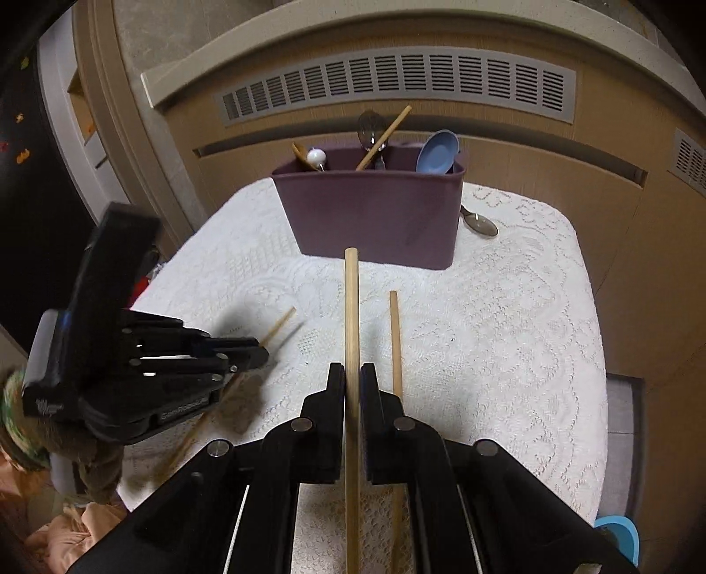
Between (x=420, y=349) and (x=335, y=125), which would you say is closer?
(x=420, y=349)

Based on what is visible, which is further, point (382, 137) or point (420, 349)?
point (382, 137)

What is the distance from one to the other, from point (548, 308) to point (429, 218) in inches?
5.78

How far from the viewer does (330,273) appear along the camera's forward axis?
290mm

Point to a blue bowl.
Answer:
[620, 537]

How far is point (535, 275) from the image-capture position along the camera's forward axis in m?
0.241

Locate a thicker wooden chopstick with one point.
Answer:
(352, 305)

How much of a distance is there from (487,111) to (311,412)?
38.9 cm

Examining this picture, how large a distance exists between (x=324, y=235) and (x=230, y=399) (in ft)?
0.618

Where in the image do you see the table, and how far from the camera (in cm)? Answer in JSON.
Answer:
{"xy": [552, 353], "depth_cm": 18.4}

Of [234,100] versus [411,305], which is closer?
[411,305]

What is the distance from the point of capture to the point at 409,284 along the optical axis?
0.262 metres

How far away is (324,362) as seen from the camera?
222 millimetres

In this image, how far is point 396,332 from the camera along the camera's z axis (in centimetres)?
22.9

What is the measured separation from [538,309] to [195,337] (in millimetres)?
295

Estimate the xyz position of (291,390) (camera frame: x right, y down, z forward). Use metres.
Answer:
(-0.048, 0.074, 0.209)

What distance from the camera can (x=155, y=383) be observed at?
0.338 feet

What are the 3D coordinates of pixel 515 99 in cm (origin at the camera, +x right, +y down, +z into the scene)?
(21.1, -25.7, 23.0)

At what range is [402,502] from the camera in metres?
0.139

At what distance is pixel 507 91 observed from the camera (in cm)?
22.7

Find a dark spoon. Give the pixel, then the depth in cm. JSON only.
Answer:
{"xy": [481, 225], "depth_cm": 29.5}

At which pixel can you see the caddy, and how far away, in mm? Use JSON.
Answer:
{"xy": [371, 212], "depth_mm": 241}

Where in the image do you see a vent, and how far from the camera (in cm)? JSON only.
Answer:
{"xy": [397, 84], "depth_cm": 28.3}
